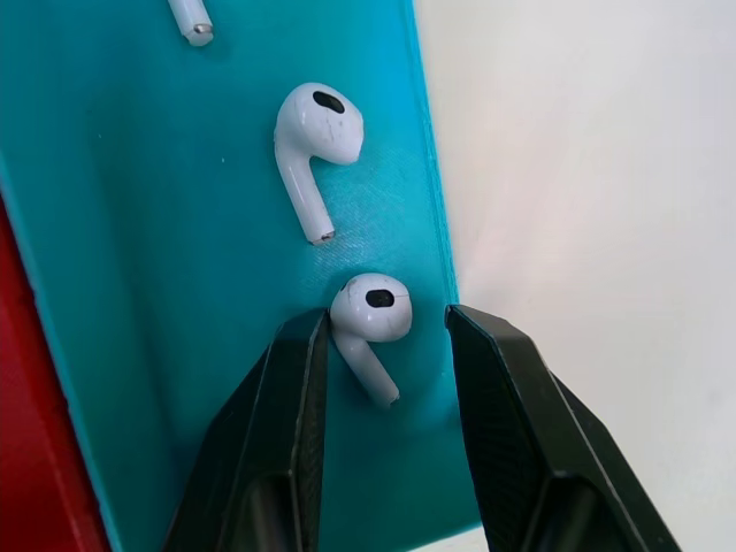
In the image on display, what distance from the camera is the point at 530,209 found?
12.9 cm

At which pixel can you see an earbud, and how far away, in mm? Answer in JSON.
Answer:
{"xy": [370, 316], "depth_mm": 94}

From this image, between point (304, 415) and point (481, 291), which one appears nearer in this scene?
point (304, 415)

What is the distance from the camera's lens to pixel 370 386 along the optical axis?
0.337 feet

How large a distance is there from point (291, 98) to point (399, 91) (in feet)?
0.094

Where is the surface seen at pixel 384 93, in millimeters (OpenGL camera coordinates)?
(5, 43, -106)

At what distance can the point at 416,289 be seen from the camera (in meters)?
0.112

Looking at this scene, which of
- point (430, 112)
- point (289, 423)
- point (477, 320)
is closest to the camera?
point (289, 423)

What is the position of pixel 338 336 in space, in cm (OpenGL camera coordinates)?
(-0.5, -1.3, -10.1)

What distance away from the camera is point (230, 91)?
9.8cm

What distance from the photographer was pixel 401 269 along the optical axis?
11.1cm

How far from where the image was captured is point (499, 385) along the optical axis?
0.069m

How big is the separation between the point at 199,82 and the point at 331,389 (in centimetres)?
7.4

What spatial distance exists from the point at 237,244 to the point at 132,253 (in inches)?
0.85

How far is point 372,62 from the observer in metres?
0.105

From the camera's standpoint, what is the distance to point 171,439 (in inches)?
3.95

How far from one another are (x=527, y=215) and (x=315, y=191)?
64 mm

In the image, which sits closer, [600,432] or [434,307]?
[600,432]
